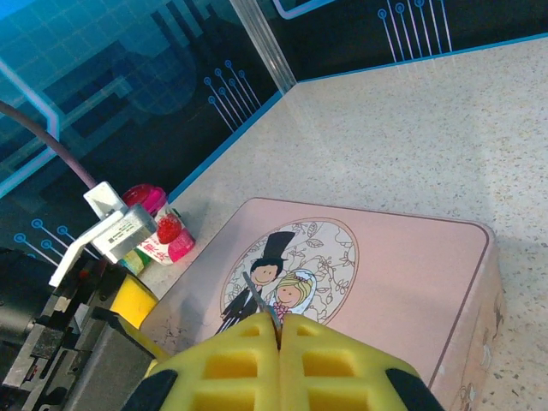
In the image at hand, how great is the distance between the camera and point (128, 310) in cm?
30.6

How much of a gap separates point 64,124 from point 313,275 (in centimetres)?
60.9

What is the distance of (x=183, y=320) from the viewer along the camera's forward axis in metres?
0.275

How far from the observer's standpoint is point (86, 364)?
19.6 centimetres

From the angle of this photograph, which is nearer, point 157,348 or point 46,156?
point 157,348

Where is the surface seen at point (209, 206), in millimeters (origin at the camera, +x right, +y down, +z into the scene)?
(-118, -4, 603)

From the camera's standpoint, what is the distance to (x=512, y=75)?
17.17 inches

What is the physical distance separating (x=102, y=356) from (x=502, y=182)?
0.365m

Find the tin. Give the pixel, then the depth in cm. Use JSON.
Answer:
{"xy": [385, 265], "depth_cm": 21.3}

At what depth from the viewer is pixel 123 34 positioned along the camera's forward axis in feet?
2.165

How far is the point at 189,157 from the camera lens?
0.794 metres

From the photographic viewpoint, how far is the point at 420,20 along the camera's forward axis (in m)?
0.595

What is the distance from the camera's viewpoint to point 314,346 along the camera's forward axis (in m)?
0.072

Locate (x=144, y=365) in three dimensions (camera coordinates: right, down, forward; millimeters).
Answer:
(-81, 96, 205)

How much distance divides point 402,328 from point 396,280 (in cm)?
3.1

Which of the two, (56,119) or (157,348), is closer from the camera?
(157,348)

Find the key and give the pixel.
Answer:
(261, 300)

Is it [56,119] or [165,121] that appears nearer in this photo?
[56,119]

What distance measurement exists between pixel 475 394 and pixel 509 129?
11.63 inches
